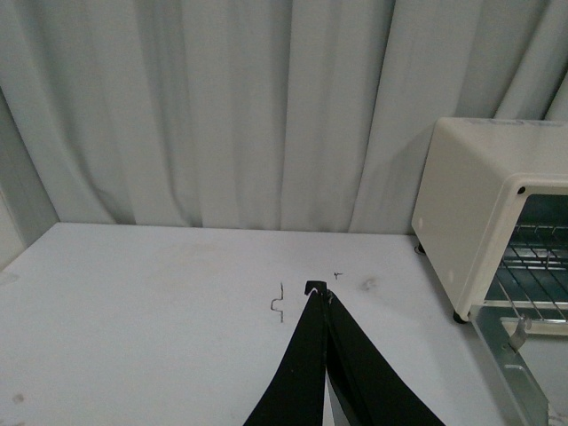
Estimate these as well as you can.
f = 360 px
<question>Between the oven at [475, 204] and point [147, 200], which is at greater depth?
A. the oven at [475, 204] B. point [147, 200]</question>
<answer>B</answer>
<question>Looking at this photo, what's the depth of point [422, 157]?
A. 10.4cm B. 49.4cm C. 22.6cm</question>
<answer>B</answer>
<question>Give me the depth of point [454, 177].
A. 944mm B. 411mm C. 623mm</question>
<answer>B</answer>
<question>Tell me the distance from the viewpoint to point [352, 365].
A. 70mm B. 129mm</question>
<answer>A</answer>
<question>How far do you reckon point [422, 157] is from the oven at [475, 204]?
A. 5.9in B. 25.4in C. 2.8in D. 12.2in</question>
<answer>A</answer>
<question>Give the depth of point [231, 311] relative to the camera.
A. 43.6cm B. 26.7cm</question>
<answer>A</answer>
